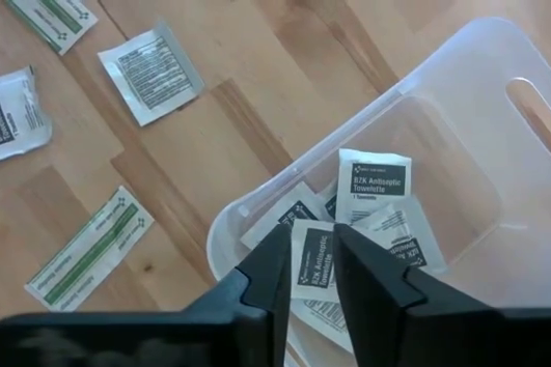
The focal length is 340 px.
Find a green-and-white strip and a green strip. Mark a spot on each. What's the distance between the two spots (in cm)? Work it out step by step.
Green-and-white strip: pixel (82, 264), depth ≈ 21.9 cm
Green strip: pixel (98, 250), depth ≈ 22.0 cm
Difference in the image plane ≈ 1.3 cm
Depth difference = 22.0 - 21.9 = 0.1 cm
Distance = sqrt(difference in the image plane^2 + depth difference^2) = sqrt(1.3^2 + 0.1^2) = 1.3 cm
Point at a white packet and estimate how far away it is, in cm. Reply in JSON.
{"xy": [5, 128], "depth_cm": 21.8}
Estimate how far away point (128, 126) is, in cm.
22.7
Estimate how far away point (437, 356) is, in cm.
5.0
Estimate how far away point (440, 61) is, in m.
0.190
